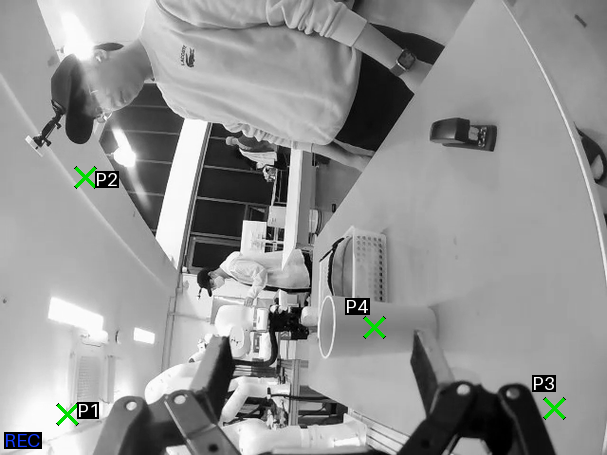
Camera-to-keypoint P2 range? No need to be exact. 8 ft
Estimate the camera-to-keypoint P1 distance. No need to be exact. 7 ft
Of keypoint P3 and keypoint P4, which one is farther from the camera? Keypoint P4
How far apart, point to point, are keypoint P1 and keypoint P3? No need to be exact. 10 ft
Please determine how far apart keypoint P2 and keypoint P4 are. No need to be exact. 9 ft
